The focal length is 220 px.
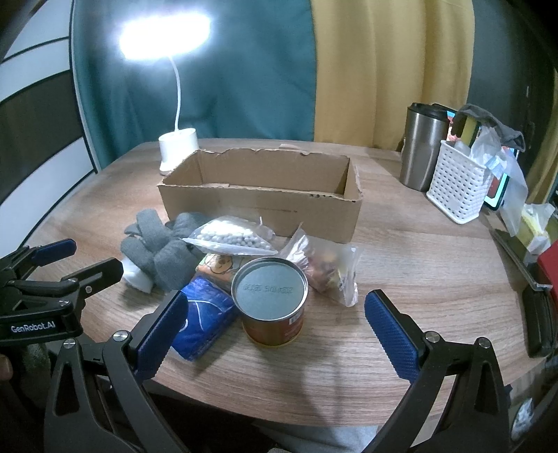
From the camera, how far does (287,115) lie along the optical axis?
1.655 feet

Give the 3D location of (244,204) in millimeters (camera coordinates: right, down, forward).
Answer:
(-37, -28, 243)

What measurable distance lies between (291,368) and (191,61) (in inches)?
25.81

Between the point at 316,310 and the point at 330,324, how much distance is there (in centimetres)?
2.0

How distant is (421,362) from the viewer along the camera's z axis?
5.3 cm

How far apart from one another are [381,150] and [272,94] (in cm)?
32.7

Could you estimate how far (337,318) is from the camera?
186mm

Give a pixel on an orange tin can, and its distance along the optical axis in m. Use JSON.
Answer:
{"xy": [272, 300], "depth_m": 0.138}

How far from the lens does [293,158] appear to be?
316mm

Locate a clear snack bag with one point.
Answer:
[324,268]

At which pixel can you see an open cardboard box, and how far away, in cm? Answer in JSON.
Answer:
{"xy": [265, 195], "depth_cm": 22.9}

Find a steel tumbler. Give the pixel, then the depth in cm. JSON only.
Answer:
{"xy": [420, 146], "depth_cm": 30.4}

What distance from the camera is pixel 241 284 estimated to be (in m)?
0.14

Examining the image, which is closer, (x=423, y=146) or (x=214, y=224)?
(x=214, y=224)

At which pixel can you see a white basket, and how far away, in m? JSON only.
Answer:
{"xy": [457, 190], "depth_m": 0.262}

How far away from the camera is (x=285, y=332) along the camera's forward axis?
0.14m

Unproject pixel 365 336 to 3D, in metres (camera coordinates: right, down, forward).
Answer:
(0.082, 0.100, 0.169)

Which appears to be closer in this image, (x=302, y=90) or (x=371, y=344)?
(x=371, y=344)

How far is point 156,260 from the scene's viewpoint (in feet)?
0.60

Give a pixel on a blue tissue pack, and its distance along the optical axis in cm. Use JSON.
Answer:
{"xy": [202, 324], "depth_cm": 15.4}

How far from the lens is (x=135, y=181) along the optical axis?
0.40 metres

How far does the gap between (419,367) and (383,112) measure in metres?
0.57

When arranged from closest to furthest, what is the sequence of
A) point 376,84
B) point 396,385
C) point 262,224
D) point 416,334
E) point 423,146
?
1. point 416,334
2. point 396,385
3. point 262,224
4. point 423,146
5. point 376,84
